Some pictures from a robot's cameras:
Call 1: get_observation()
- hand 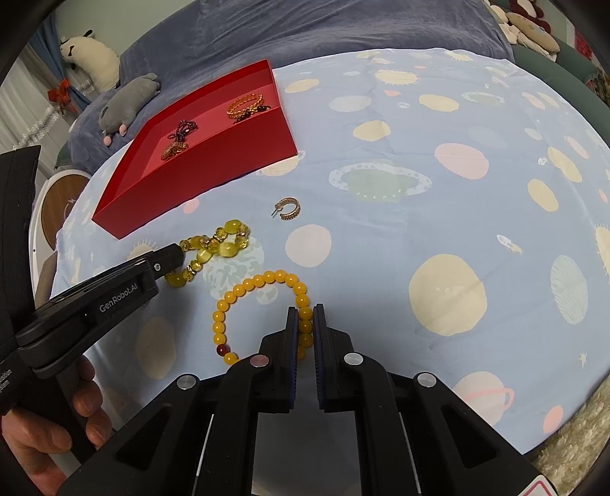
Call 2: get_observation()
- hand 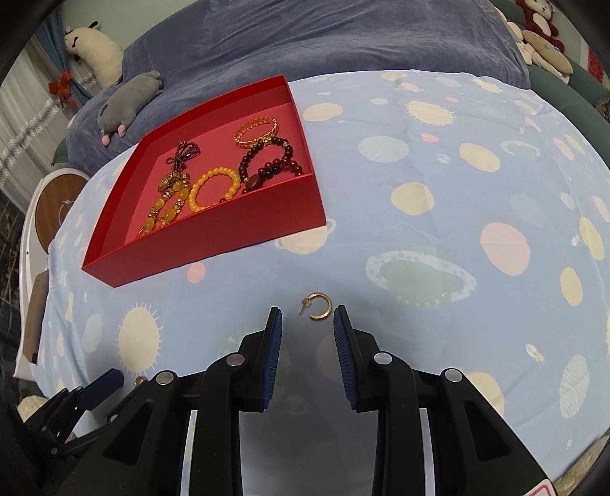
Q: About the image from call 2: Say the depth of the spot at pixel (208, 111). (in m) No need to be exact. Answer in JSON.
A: {"result_m": 0.28}
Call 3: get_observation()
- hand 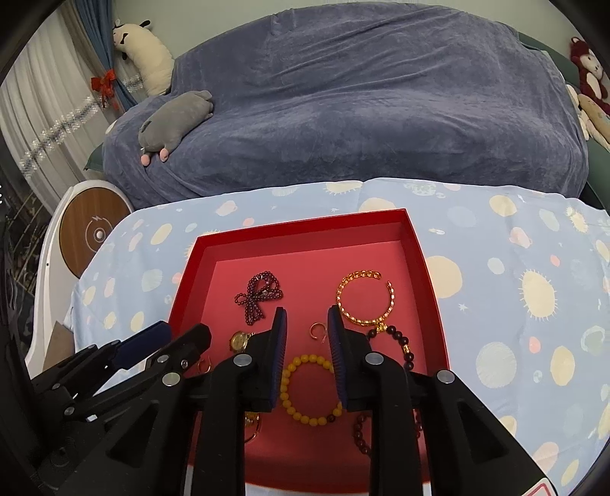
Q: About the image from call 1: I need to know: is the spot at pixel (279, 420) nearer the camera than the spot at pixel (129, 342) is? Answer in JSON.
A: {"result": true}
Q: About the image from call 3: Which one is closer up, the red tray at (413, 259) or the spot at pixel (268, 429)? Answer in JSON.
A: {"result": "spot at pixel (268, 429)"}
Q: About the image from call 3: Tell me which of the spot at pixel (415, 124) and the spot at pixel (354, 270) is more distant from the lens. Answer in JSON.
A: {"result": "spot at pixel (415, 124)"}
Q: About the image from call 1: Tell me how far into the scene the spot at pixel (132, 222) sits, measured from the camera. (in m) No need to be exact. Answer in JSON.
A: {"result_m": 0.21}
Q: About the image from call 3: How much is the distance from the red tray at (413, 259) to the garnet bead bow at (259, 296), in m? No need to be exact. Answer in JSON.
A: {"result_m": 0.16}
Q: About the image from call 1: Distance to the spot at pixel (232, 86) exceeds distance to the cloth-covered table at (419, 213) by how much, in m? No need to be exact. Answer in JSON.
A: {"result_m": 0.16}
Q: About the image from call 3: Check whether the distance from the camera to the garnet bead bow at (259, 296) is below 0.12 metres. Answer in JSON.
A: {"result": false}
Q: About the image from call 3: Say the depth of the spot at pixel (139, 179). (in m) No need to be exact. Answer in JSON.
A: {"result_m": 0.86}
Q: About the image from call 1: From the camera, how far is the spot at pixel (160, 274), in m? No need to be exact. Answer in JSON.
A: {"result_m": 0.14}
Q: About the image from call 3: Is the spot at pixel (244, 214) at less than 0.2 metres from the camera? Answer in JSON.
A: {"result": false}
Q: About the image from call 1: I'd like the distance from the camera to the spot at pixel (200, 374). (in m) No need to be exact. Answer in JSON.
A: {"result_m": 0.13}
